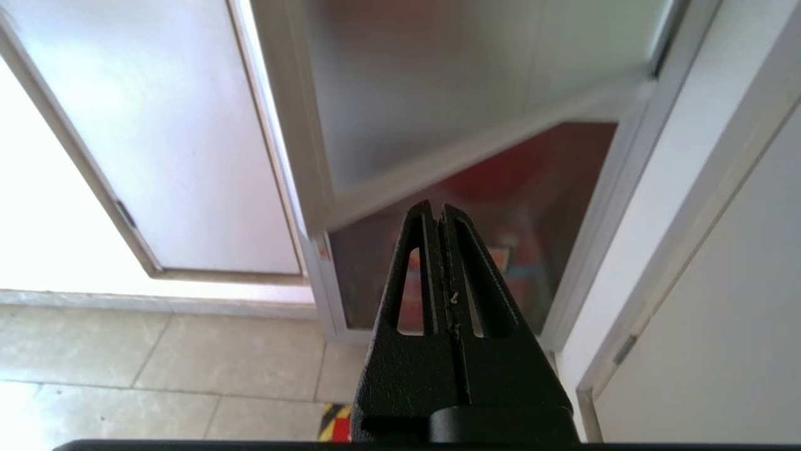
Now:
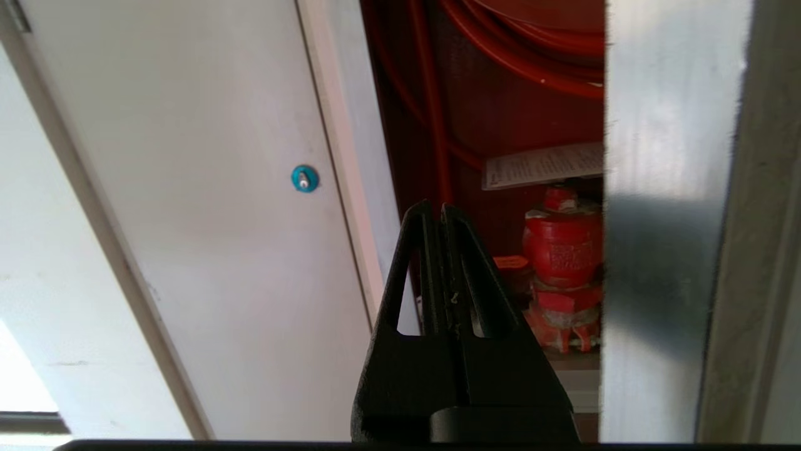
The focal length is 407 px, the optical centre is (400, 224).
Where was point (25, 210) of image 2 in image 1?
out of view
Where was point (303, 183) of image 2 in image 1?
out of view
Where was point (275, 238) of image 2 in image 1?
out of view
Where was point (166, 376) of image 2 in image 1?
[50, 119]
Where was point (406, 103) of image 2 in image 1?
out of view
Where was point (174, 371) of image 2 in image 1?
[58, 116]
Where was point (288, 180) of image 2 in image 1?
out of view
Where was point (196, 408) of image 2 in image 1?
[90, 157]
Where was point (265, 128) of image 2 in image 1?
out of view
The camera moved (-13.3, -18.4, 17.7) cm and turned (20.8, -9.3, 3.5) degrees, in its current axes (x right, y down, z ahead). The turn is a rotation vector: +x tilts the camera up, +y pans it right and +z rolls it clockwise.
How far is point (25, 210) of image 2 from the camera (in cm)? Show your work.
Match in image 1: out of view, so can't triangulate
Depth ≈ 85.7 cm
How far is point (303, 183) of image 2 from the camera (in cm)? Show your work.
Match in image 1: out of view, so can't triangulate
Depth ≈ 72.8 cm
